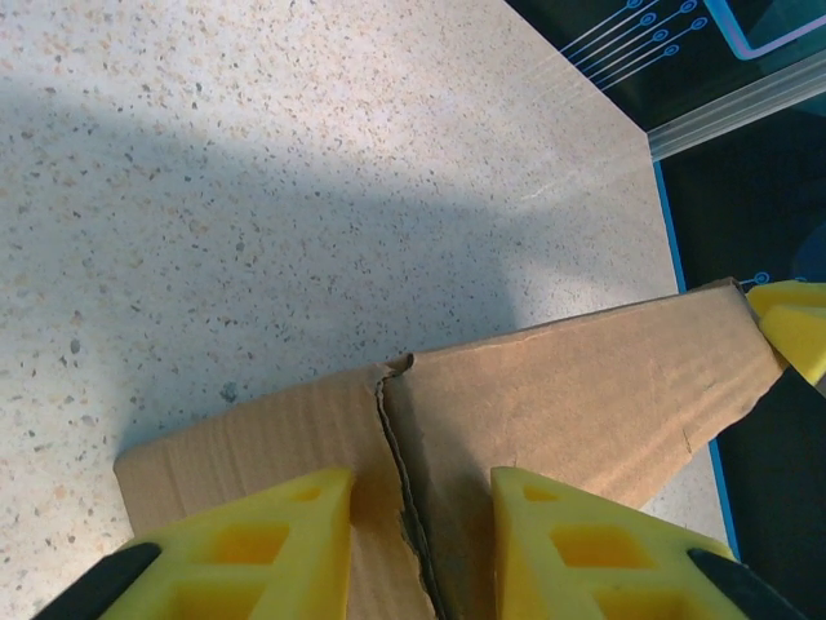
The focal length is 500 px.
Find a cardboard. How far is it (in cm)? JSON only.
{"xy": [600, 401], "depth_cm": 13.9}
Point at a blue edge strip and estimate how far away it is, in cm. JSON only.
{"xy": [658, 168], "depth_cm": 80.9}
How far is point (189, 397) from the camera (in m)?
0.21
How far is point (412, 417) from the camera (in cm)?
9.2
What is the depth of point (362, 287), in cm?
29.6
